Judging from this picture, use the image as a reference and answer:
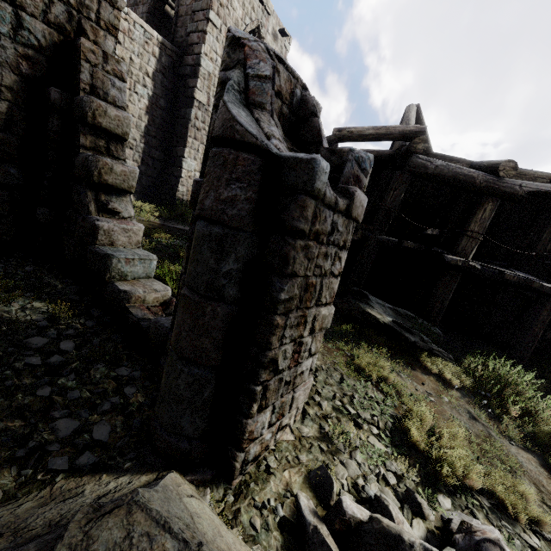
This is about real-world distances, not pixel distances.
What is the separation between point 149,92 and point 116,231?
982 cm

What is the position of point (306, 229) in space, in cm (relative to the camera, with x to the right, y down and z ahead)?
(26, -38, 227)

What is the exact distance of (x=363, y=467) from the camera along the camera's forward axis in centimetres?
323

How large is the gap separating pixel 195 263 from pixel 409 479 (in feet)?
11.7

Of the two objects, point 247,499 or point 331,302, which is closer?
point 247,499

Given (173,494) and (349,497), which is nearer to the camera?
(173,494)

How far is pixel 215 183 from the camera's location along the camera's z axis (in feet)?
7.26

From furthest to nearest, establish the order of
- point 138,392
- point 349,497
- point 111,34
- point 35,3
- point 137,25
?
1. point 137,25
2. point 111,34
3. point 35,3
4. point 138,392
5. point 349,497

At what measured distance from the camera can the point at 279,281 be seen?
7.39 feet

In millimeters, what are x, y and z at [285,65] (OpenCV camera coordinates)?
(106, -2259, 2957)

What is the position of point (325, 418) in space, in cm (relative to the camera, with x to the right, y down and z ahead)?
(69, 196, 376)

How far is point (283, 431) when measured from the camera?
3254 millimetres

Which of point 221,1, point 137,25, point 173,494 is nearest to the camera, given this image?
point 173,494

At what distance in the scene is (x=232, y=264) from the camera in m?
2.27

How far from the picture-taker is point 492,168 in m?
7.31

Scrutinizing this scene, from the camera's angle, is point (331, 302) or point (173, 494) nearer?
point (173, 494)

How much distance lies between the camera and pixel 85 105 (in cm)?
458

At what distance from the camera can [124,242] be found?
15.7 ft

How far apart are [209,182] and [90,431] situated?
2.57 metres

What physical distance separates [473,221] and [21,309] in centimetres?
956

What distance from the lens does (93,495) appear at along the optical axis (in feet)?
6.79

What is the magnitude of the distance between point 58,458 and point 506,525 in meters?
4.75

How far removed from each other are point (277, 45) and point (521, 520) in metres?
19.8
